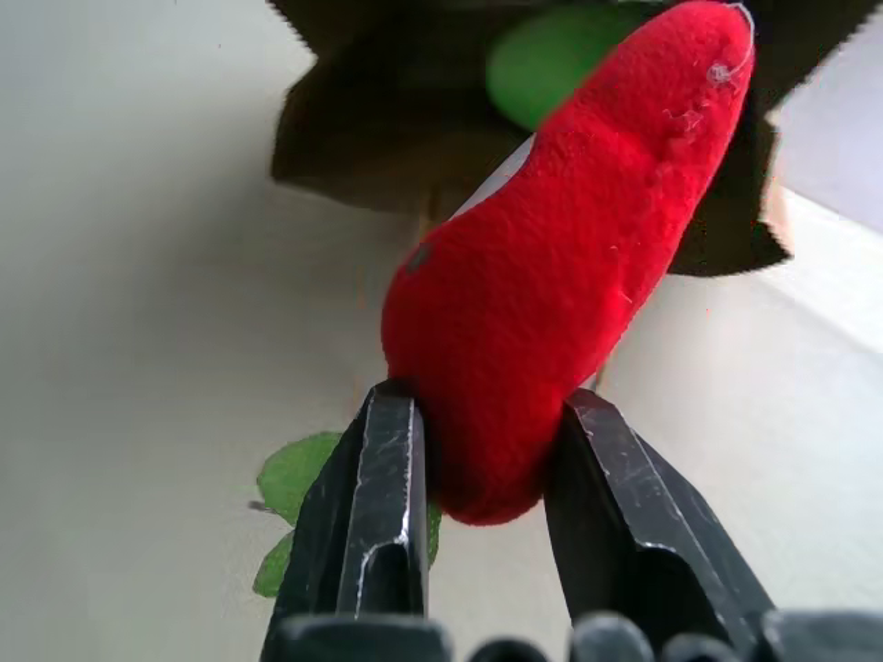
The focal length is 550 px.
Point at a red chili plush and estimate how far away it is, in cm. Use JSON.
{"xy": [519, 295], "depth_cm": 7.8}
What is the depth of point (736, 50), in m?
0.092
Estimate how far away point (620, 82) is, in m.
0.091
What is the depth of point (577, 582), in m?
0.069
